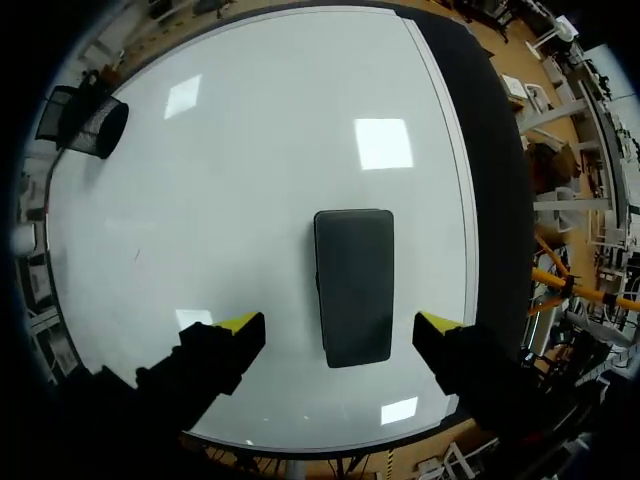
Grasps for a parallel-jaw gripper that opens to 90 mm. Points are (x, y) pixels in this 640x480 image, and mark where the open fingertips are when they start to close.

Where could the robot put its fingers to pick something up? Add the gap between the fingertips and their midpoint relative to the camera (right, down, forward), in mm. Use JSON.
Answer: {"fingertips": [[304, 288], [395, 281]], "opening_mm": 70, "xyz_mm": [13, 34, 156]}

